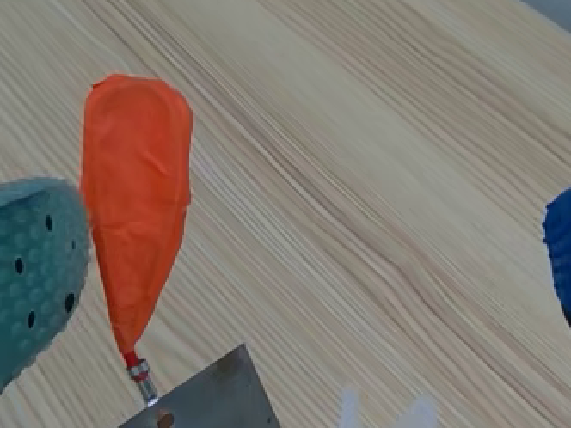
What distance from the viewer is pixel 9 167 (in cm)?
33.1

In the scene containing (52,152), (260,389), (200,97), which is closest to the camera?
(260,389)

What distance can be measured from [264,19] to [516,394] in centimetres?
26.0

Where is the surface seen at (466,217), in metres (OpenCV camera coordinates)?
(0.088, 0.002, 0.319)

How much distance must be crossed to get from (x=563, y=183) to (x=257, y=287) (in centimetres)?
16.7

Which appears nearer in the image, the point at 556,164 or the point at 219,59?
the point at 556,164

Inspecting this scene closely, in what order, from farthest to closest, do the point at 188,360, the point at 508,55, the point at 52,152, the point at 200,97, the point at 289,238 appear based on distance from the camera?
the point at 508,55 > the point at 200,97 > the point at 52,152 > the point at 289,238 > the point at 188,360

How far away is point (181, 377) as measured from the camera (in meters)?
0.269

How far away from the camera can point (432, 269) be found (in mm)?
301

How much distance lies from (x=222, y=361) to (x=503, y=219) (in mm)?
214

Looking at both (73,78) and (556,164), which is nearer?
(556,164)

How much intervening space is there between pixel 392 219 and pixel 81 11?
22.4 cm

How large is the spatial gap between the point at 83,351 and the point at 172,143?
0.563 feet

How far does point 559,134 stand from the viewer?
0.355 m

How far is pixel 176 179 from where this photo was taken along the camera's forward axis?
12.8 centimetres

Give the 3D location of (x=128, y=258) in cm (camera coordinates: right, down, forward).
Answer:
(-2.8, 0.8, 12.6)

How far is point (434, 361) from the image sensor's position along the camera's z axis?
10.74 inches

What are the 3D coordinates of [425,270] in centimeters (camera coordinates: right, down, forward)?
(6.3, 2.6, 30.0)

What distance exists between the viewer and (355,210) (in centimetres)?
32.0

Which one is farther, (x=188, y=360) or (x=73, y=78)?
(x=73, y=78)

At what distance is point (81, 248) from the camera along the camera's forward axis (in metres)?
0.121

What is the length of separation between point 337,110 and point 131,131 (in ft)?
0.809

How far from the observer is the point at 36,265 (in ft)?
0.361
